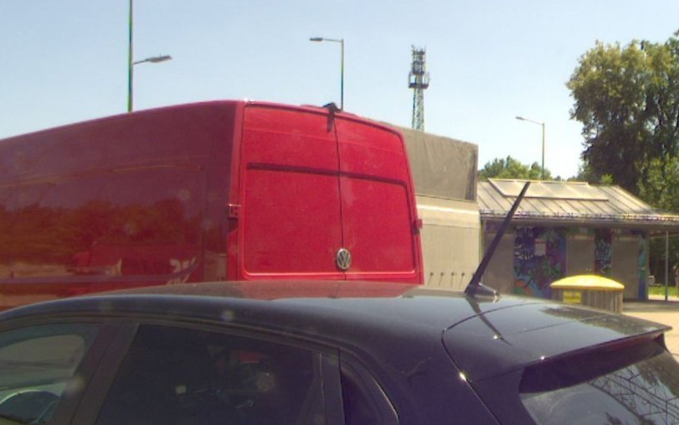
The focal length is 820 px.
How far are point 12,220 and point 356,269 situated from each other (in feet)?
9.63

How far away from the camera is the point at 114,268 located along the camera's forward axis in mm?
5820

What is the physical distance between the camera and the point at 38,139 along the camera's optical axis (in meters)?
6.90

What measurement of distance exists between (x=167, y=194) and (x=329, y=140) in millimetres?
1084

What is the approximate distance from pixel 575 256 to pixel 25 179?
80.8 feet

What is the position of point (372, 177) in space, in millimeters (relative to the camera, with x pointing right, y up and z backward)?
(251, 240, -5898)

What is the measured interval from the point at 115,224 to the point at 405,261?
2.00 metres

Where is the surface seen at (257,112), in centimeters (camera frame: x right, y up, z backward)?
(-49, 59, -531)

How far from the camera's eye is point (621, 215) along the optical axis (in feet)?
89.8

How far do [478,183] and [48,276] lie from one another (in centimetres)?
493

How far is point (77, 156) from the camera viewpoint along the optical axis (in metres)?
6.39

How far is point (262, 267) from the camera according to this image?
5.18 m

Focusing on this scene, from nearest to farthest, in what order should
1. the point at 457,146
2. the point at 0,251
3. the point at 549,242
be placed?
1. the point at 0,251
2. the point at 457,146
3. the point at 549,242

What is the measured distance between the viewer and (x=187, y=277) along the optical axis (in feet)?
17.1

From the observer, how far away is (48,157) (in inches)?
265

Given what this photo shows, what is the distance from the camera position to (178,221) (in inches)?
213

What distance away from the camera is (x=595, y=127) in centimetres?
6626

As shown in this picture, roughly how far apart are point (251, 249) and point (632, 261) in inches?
1041

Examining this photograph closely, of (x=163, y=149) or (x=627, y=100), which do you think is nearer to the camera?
(x=163, y=149)

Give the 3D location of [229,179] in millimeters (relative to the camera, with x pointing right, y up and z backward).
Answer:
(-633, 183, -5129)

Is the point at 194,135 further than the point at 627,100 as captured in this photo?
No

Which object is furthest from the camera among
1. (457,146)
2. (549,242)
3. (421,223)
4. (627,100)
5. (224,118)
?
(627,100)

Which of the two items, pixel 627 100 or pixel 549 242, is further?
pixel 627 100
